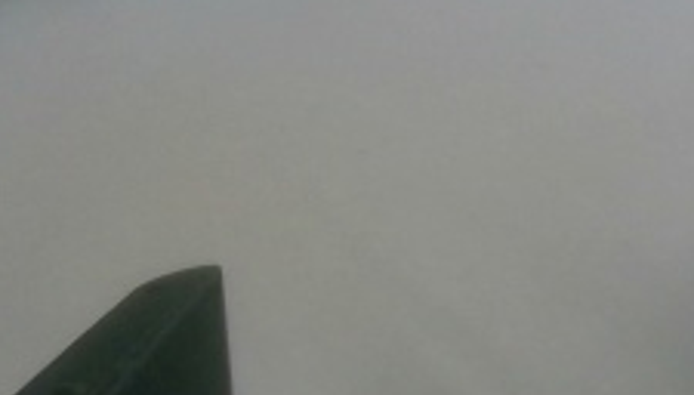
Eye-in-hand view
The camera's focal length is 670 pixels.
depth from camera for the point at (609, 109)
I'd estimate 22.4 cm.
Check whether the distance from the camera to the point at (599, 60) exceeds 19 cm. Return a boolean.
true
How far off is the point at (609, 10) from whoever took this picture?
Roughly 26.9 cm from the viewpoint.
